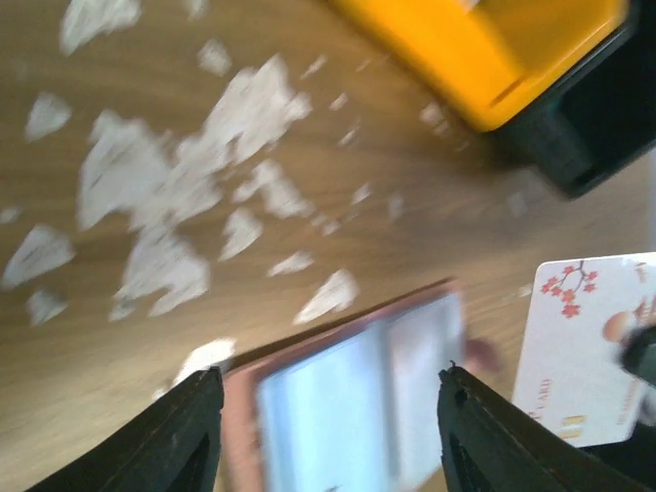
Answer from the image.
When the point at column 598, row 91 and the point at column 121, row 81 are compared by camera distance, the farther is the point at column 598, row 91.
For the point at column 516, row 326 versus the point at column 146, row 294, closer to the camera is the point at column 146, row 294.
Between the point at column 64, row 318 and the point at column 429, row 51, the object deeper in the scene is the point at column 429, row 51.
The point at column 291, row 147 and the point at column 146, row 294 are 0.079 m apart.
